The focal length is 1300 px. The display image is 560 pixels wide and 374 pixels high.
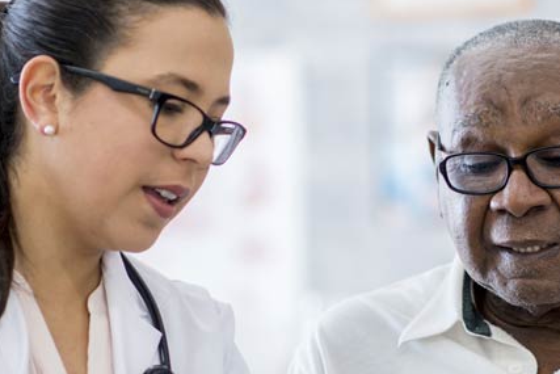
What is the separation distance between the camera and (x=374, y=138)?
354 cm

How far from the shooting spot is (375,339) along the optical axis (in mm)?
1847

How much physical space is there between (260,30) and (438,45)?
49 centimetres

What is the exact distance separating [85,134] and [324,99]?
2.16m

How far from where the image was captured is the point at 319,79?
11.7 ft

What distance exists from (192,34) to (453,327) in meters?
0.60

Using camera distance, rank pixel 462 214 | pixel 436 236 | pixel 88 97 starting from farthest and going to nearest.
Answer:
pixel 436 236
pixel 462 214
pixel 88 97

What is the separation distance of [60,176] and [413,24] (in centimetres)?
217

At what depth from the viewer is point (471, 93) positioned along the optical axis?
5.67 feet

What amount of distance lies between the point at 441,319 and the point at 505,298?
4.7 inches

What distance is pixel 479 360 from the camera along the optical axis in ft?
5.79

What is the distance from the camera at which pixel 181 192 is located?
1494 millimetres

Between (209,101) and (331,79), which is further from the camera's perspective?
(331,79)

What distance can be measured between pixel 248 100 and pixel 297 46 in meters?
0.20

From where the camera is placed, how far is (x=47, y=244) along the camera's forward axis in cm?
154

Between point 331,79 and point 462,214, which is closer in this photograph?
point 462,214

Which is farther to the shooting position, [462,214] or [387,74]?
[387,74]

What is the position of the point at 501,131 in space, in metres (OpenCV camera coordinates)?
(0.29, -0.07, 1.69)

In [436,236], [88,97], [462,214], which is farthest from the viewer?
[436,236]

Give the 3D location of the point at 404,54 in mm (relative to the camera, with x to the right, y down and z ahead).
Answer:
(335, -355, 3518)

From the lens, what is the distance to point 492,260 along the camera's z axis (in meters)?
1.72

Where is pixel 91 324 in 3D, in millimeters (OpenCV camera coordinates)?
(-225, 164, 1548)

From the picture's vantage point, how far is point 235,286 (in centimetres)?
358
